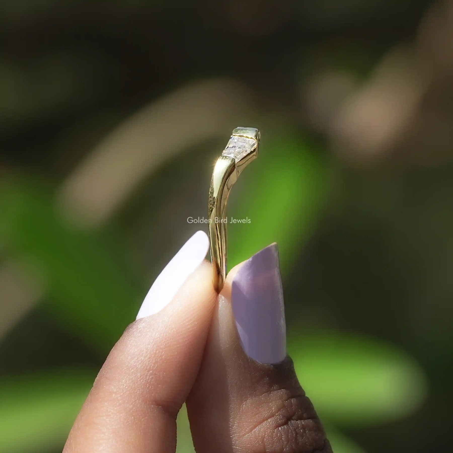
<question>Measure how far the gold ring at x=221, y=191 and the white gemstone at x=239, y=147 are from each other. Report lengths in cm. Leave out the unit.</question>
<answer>0.6</answer>
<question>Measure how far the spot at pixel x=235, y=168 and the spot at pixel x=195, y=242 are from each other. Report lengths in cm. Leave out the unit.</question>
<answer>1.0</answer>
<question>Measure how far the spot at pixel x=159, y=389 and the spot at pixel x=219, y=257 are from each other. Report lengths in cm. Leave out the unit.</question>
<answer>1.7</answer>
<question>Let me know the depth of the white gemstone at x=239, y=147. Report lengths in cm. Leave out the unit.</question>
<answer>8.3</answer>
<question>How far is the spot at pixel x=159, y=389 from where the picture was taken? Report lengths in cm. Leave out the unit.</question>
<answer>7.6</answer>
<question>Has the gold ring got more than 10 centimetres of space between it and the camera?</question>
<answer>no</answer>
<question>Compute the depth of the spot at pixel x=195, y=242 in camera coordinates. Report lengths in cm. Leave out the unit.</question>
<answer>8.4</answer>
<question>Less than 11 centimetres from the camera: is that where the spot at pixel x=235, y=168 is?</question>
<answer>yes</answer>
